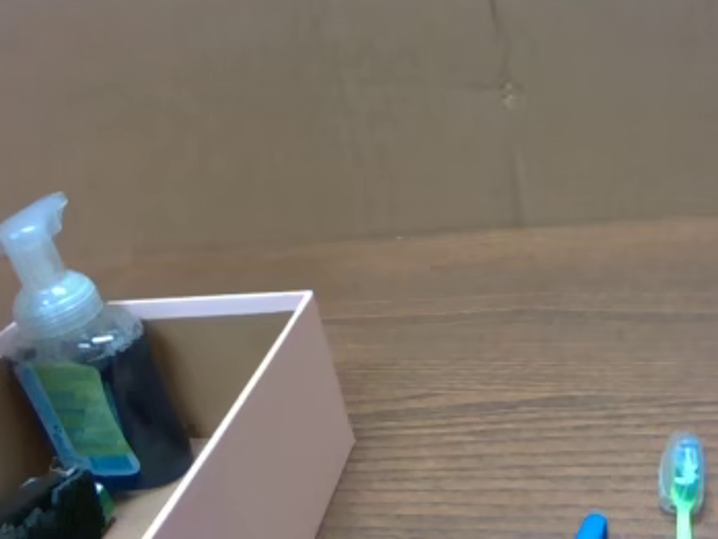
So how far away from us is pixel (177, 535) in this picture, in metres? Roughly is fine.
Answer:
0.23m
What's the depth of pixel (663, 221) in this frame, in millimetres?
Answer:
573mm
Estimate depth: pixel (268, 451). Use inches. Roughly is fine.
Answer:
12in
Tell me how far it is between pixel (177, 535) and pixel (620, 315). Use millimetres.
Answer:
336mm
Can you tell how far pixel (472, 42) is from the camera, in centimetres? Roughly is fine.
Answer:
56cm
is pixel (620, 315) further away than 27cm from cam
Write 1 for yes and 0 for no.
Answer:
1
